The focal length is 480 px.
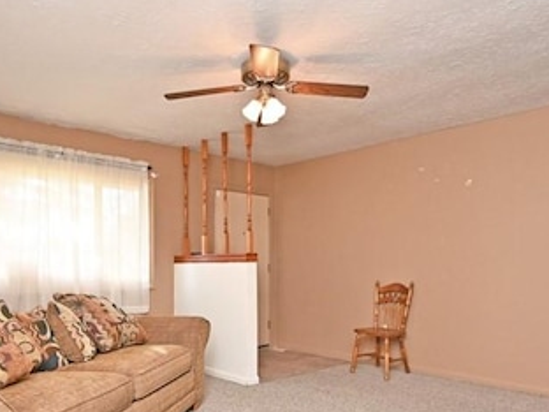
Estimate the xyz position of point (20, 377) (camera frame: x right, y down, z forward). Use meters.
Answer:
(-1.21, 0.82, 2.13)

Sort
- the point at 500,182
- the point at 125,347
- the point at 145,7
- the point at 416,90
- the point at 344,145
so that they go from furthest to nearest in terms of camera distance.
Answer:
the point at 344,145 > the point at 500,182 > the point at 416,90 > the point at 125,347 > the point at 145,7

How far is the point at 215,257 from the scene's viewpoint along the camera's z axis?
4.28 meters

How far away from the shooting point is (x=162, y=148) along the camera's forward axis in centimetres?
507

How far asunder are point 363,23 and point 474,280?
270 centimetres

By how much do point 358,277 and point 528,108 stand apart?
2215 mm

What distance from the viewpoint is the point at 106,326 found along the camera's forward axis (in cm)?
299

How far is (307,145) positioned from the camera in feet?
16.9

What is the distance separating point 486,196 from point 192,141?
2.80 m

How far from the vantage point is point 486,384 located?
4.09 meters

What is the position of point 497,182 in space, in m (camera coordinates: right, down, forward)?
(1.89, -0.17, 4.29)

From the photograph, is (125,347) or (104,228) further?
(104,228)

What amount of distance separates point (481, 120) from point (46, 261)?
3914 mm

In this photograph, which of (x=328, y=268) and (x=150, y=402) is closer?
(x=150, y=402)

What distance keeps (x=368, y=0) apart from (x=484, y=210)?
2601 millimetres

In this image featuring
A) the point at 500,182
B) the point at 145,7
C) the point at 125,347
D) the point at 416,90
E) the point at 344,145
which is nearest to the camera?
the point at 145,7

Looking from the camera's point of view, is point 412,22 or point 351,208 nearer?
point 412,22

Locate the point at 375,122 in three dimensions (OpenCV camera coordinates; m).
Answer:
(0.87, -0.70, 4.39)

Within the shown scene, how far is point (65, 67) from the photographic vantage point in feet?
9.99

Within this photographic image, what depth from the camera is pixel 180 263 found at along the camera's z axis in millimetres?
4629

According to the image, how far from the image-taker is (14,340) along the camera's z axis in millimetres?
2339

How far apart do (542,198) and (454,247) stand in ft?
2.67

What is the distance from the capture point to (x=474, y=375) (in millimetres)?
4193
